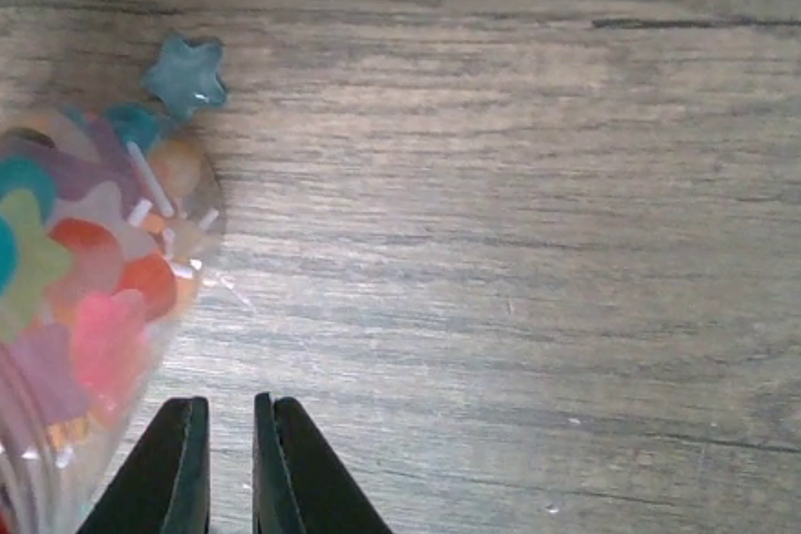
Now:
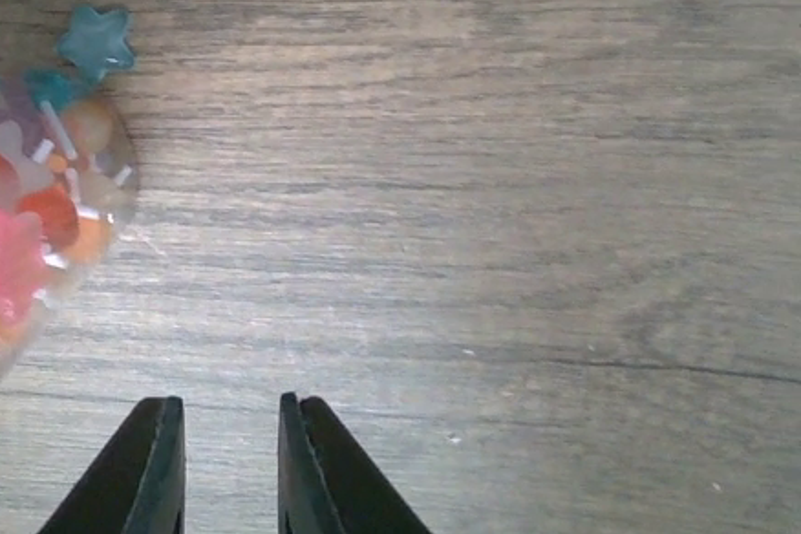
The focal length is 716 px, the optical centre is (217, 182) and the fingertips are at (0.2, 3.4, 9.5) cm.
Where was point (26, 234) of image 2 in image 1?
[130, 318]
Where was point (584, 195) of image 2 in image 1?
[719, 261]
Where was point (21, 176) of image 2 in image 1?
[123, 248]
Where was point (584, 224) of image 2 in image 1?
[716, 292]
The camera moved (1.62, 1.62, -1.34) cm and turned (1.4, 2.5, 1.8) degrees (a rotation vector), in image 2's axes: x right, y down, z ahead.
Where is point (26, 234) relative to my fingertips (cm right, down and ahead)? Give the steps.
In image 1: (130, 318)
Lens distortion: small
Without the rotation = (130, 318) rotated by (-1.4, -2.5, -1.8) degrees = (102, 340)
Shift in y = 340 - 234 = 106 px
Pixels from centre = 340 - 182 = 158 px
Depth = (focal length * move down - pixels from centre * move ahead) / shift = (716 * 1.62 - 158 * (-1.34)) / 106 = (1159.92 - (-211.72)) / 106 = 1371.64 / 106 = 12.9 cm
Right of the camera = (x - centre x) * depth / focal length = (26 - 217) * 12.9 / 716 = -3.4 cm
Down from the camera = (y - centre y) * depth / focal length = (234 - 182) * 12.9 / 716 = 0.9 cm
Offset = (right, down, depth) - fingertips = (-3.4, 0.9, 12.9) - (0.2, 3.4, 9.5) = (-3.6, -2.5, 3.4) cm
Between the fingers? no
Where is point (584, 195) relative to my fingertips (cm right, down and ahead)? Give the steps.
In image 1: (719, 261)
Lens distortion: small
Without the rotation = (719, 261) rotated by (-1.4, -2.5, -1.8) degrees = (677, 261)
Shift in x = 677 - 584 = 93 px
Pixels from centre = 677 - 217 = 460 px
Depth = (focal length * move right - pixels from centre * move ahead) / shift = (716 * 1.62 - 460 * (-1.34)) / 93 = (1159.92 - (-616.4)) / 93 = 1776.32 / 93 = 19.1 cm
Right of the camera = (x - centre x) * depth / focal length = (584 - 217) * 19.1 / 716 = 9.8 cm
Down from the camera = (y - centre y) * depth / focal length = (195 - 182) * 19.1 / 716 = 0.3 cm
Offset = (right, down, depth) - fingertips = (9.8, 0.3, 19.1) - (0.2, 3.4, 9.5) = (9.6, -3.1, 9.6) cm
Between the fingers? no
